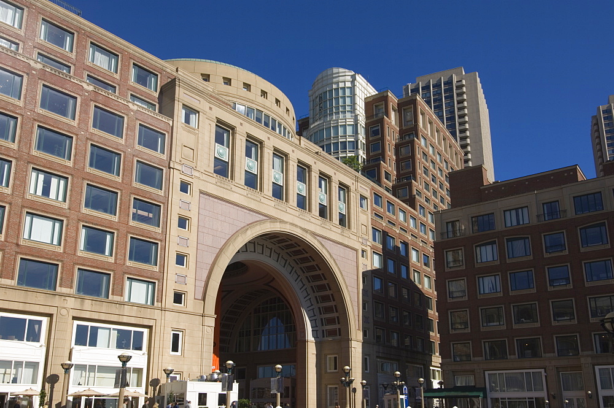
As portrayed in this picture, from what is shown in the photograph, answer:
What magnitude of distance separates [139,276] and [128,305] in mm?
2610

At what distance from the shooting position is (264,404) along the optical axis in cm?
7931

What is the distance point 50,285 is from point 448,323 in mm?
47717

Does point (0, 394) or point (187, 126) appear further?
point (187, 126)

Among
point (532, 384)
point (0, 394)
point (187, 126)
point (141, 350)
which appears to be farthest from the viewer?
point (532, 384)

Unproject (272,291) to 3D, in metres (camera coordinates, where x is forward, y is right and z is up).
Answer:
(79.12, -4.36, -11.23)

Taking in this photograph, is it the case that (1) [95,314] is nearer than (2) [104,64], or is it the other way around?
(1) [95,314]

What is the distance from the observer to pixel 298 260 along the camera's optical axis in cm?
7075

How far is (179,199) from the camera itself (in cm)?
5309

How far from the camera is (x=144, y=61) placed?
56.5 metres

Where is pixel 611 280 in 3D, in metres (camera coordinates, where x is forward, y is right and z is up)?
(64.69, 31.82, -8.03)

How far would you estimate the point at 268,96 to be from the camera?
7494 centimetres

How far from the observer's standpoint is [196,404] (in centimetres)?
4359

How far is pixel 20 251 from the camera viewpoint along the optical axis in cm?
4156

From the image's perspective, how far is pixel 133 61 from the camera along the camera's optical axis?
55.6 meters

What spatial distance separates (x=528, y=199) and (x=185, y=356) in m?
44.8

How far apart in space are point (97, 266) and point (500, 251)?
46950mm

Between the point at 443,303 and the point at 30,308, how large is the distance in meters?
49.4

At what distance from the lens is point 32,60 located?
45719 millimetres

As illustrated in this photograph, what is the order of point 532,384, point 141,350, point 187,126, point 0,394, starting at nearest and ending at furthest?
point 0,394 → point 141,350 → point 187,126 → point 532,384

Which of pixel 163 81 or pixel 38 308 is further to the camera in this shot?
pixel 163 81

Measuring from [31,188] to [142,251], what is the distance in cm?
976

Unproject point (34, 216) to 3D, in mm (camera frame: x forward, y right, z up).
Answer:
(43188, -19016, -858)
